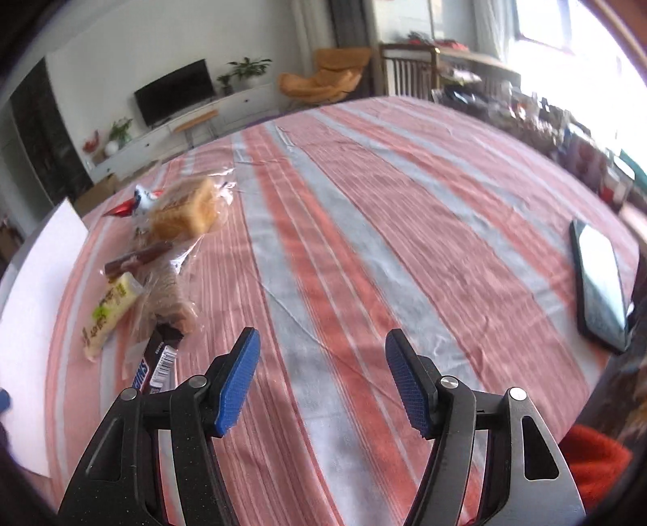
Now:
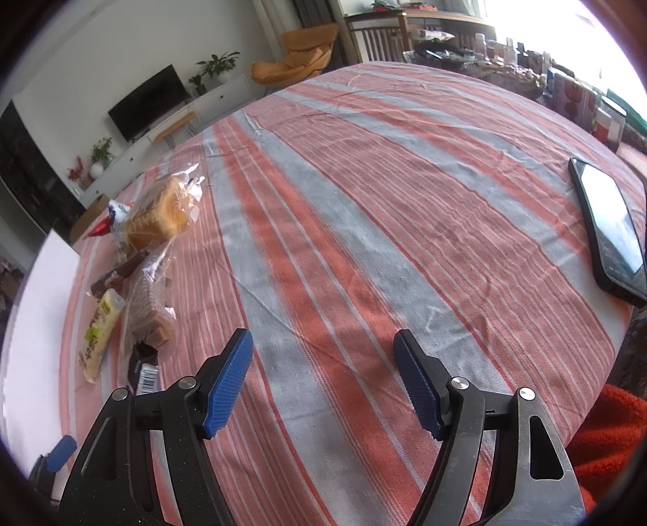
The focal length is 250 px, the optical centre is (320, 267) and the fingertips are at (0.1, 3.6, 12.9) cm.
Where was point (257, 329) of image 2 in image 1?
[283, 336]
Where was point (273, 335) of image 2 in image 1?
[299, 343]
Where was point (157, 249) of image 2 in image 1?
[184, 243]
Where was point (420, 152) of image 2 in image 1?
[441, 198]
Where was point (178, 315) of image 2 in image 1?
[201, 311]
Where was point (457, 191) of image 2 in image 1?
[469, 239]
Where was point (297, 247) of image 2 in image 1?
[326, 267]
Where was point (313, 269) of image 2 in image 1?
[340, 290]
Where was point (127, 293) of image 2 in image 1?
[147, 280]
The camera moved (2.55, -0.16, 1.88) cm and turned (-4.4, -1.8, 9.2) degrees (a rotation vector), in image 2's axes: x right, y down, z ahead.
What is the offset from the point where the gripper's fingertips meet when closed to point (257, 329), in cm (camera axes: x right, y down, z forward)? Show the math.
In image 1: (283, 336)
Lens distortion: small
Without the rotation = (283, 336) rotated by (4.4, 1.8, -9.2) degrees = (301, 320)
Shift in x = 301 - 257 = 44 px
Pixels from centre = 301 - 320 = -19 px
Depth = (focal length * move right - pixels from centre * move ahead) / shift = (250 * 2.55 - (-19) * 1.88) / 44 = (637.5 - (-35.72)) / 44 = 673.22 / 44 = 15.3 cm
Right of the camera ~ -4.0 cm
Down from the camera ~ 4.0 cm
Offset = (right, down, depth) - fingertips = (-4.0, 4.0, 15.3) - (0.1, 3.6, 12.9) = (-4.1, 0.4, 2.4) cm
If I closed now, would that point be between the fingertips? no
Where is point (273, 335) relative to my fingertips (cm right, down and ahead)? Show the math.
In image 1: (299, 343)
Lens distortion: small
Without the rotation = (299, 343) rotated by (4.4, 1.8, -9.2) degrees = (318, 324)
Shift in x = 318 - 273 = 45 px
Pixels from centre = 318 - 320 = -2 px
Depth = (focal length * move right - pixels from centre * move ahead) / shift = (250 * 2.55 - (-2) * 1.88) / 45 = (637.5 - (-3.76)) / 45 = 641.26 / 45 = 14.3 cm
Right of the camera ~ -2.7 cm
Down from the camera ~ 4.1 cm
Offset = (right, down, depth) - fingertips = (-2.7, 4.1, 14.3) - (0.1, 3.6, 12.9) = (-2.8, 0.5, 1.4) cm
If I closed now, would that point be between the fingertips? maybe
